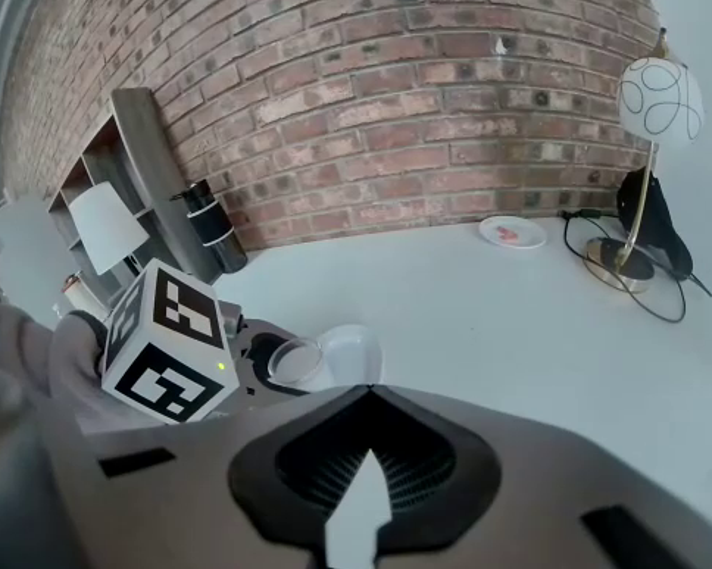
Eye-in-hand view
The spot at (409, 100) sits 36 cm from the camera.
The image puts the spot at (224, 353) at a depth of 13 cm.
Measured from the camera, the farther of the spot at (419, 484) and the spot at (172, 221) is the spot at (172, 221).
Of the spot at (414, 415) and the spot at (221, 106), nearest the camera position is the spot at (414, 415).
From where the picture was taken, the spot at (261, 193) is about 54 cm away.
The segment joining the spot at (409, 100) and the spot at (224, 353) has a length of 51 cm.
